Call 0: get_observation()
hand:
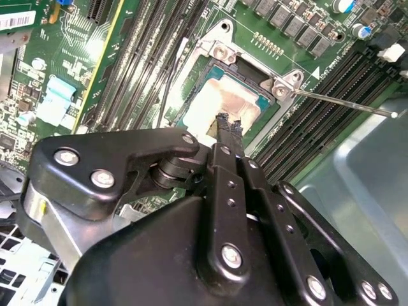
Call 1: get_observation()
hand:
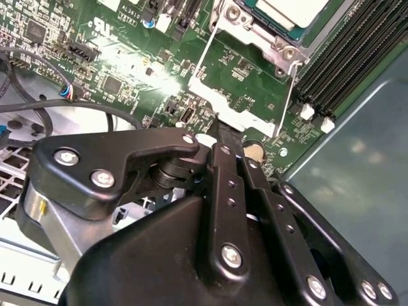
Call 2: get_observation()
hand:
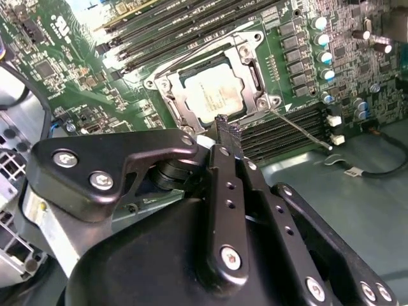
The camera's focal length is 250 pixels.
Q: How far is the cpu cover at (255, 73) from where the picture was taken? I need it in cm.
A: 20.4 centimetres
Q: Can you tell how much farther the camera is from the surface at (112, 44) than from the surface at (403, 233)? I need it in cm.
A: 3.1 centimetres
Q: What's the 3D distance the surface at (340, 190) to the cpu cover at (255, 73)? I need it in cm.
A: 11.6 centimetres
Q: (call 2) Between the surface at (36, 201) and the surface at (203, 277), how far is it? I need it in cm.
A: 5.1 centimetres
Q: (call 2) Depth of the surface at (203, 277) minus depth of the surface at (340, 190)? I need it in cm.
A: -14.0 centimetres
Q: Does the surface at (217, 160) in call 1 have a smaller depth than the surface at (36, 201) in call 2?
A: no
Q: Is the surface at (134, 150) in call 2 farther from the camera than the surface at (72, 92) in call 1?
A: no
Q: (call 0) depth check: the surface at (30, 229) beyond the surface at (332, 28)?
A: no
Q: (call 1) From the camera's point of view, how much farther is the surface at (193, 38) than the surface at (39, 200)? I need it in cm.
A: 10.2 centimetres
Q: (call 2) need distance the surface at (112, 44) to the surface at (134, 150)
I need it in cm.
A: 13.2 centimetres
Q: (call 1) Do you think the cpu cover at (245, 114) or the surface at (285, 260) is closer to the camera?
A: the surface at (285, 260)
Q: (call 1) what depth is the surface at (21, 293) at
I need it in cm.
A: 18.5 centimetres
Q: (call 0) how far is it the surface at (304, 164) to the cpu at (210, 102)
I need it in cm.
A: 9.1 centimetres
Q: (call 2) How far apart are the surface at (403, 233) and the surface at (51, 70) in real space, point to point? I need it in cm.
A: 28.2 centimetres
